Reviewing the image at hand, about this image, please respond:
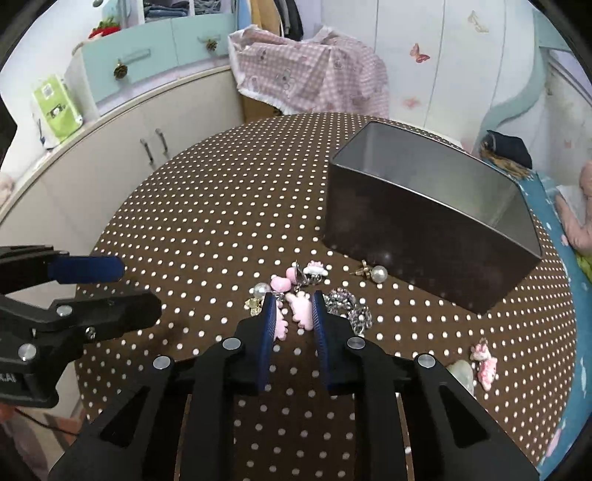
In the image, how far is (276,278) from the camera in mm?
143

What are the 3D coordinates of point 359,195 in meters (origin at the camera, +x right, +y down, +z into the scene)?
(0.037, -0.028, 0.119)

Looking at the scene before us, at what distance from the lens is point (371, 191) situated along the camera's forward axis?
113 millimetres

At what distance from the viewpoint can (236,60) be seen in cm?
71.8

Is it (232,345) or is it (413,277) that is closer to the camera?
(232,345)

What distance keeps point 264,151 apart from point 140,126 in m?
0.61

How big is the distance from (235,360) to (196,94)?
94.1cm

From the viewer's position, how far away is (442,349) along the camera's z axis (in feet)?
0.36

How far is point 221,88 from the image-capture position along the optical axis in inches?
30.25

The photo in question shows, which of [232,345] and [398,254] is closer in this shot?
[232,345]

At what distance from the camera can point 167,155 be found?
702mm

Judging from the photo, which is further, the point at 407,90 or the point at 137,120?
the point at 407,90

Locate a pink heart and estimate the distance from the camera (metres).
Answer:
(280, 284), 0.140 metres

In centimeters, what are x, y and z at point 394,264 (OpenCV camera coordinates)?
(6.7, 1.2, 14.0)

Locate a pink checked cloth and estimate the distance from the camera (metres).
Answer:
(314, 78), 0.648 metres

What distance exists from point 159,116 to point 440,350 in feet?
2.94

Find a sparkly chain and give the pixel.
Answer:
[345, 302]

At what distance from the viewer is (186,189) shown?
22.6 centimetres

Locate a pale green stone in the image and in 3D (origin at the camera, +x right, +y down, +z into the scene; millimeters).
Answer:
[460, 372], at (100, 75, 92)

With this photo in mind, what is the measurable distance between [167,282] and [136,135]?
0.70m

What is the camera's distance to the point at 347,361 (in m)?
0.07

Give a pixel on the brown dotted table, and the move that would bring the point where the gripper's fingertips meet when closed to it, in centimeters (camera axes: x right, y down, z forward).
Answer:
[222, 222], offset (-6.1, -5.7, 6.0)

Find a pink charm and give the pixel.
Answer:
(485, 364)
